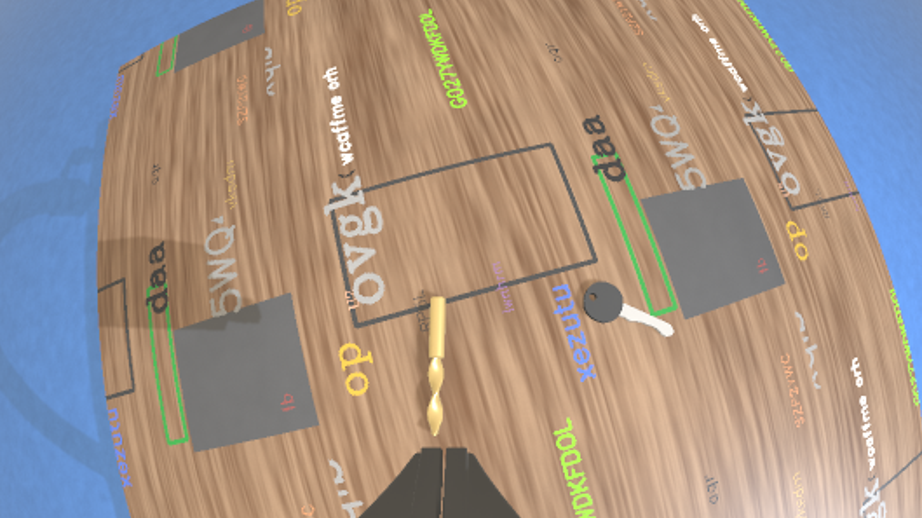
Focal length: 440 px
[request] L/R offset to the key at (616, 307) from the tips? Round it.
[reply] 8 cm right.
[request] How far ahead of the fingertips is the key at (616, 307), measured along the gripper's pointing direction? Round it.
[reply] 11 cm.
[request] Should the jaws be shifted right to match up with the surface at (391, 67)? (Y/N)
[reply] N.
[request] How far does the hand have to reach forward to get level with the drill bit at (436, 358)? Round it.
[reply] 9 cm.
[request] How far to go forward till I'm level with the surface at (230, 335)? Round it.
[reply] 11 cm.
